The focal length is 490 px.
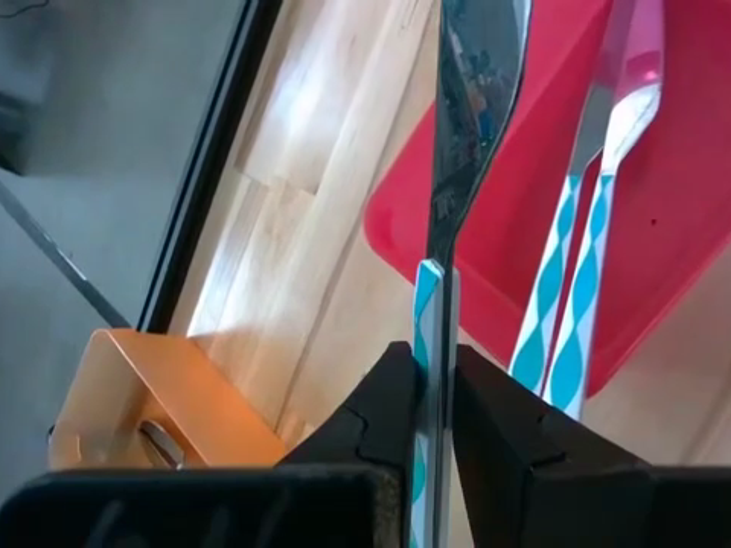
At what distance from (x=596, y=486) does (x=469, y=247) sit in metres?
0.235

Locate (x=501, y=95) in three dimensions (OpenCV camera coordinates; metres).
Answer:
(0.023, -0.030, 0.081)

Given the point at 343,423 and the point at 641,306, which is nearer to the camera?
the point at 343,423

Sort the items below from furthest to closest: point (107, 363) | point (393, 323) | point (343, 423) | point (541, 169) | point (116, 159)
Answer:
1. point (116, 159)
2. point (107, 363)
3. point (393, 323)
4. point (541, 169)
5. point (343, 423)

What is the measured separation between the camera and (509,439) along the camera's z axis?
6.4 cm

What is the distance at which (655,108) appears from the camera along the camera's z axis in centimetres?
20.1

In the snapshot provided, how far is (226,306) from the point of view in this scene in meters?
0.375

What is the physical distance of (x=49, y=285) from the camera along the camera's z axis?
2.203 meters

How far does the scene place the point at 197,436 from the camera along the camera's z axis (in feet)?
0.974

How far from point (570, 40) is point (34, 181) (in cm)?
267.2

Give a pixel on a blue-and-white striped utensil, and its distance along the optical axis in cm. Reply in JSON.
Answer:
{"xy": [462, 137], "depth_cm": 8.4}

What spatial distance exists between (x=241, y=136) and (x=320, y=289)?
14.0 centimetres

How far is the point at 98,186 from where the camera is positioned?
2.041 meters

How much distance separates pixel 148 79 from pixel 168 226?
1797 millimetres

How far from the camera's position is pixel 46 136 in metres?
2.301

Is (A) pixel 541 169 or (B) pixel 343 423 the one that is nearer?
(B) pixel 343 423

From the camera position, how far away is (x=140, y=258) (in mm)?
1855

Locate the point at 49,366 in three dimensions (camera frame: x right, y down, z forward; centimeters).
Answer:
(-136.2, 39.8, 217.0)
